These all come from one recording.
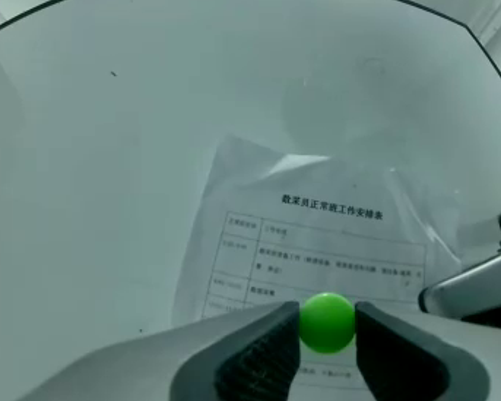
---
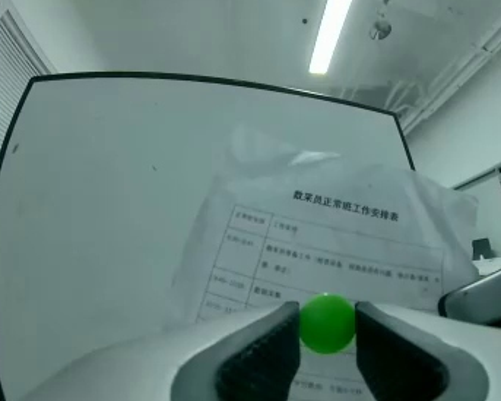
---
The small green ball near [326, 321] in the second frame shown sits 3.6 inches from the camera.
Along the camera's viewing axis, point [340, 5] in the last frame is 45.4 inches out.
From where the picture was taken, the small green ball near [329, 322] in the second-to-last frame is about 3.9 inches away.
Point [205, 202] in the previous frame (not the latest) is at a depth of 6.9 inches.
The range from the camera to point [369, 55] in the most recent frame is 83.7 inches.
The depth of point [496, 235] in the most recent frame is 60.6 inches.
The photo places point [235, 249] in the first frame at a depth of 6.5 inches.
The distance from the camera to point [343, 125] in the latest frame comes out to 22.8 inches.
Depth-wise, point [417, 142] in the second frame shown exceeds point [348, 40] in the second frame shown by 31.5 inches.
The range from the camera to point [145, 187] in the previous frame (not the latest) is 7.1 inches.
